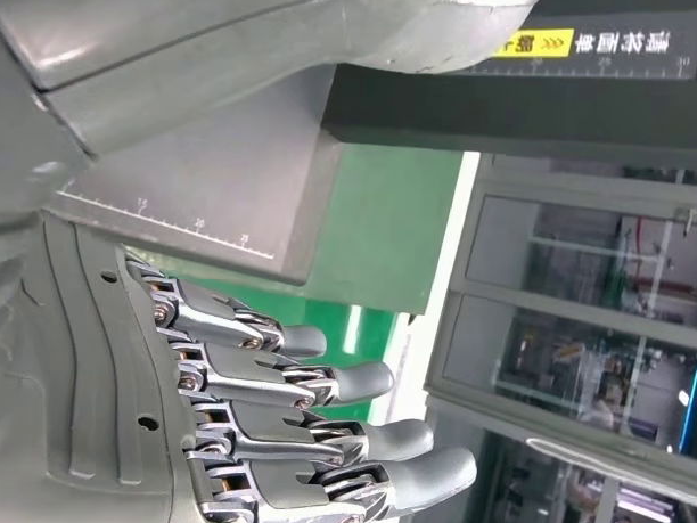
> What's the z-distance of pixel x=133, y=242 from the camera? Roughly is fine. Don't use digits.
three hundred thirty-five millimetres
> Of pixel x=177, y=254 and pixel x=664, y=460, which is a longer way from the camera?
pixel x=664, y=460
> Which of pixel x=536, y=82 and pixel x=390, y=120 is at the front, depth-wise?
pixel x=536, y=82
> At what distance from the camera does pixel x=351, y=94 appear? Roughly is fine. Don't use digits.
four hundred fifty-one millimetres
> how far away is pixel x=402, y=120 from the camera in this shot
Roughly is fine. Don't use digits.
four hundred eighteen millimetres
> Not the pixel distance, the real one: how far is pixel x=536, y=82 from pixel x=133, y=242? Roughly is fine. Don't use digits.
three hundred eleven millimetres
